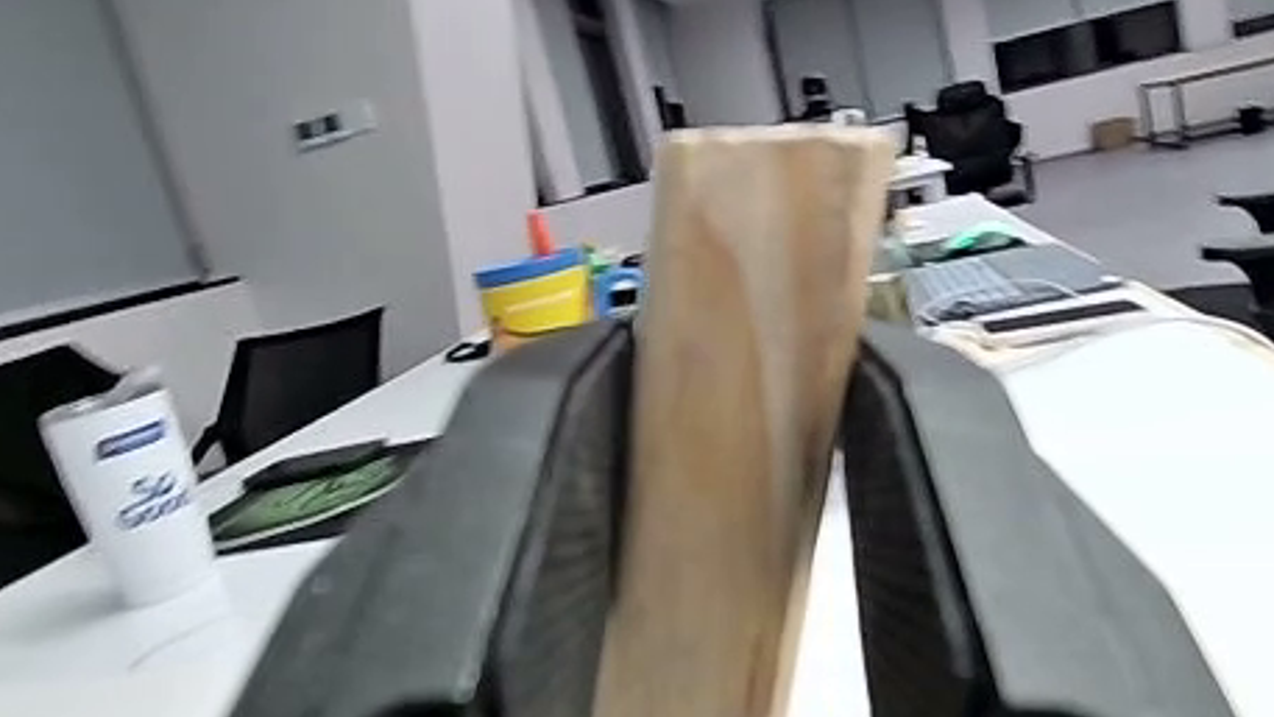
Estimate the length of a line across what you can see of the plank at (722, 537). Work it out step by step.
Actual span ≈ 2.0 cm
Edge pixels: (624, 525), (810, 549)
Span in the image = √((810 − 624)² + (549 − 525)²) = 188 px
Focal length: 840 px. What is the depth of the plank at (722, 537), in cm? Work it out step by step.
Distance from the camera = focal length × actual span / span in the image = 840 × 2.0 / 188 = 8.9 cm
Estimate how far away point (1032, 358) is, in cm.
77.2
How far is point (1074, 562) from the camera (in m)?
0.06
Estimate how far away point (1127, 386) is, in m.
0.66
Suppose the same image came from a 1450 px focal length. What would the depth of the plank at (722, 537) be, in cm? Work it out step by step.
Distance from the camera = focal length × actual span / span in the image = 1450 × 2.0 / 188 = 15.4 cm
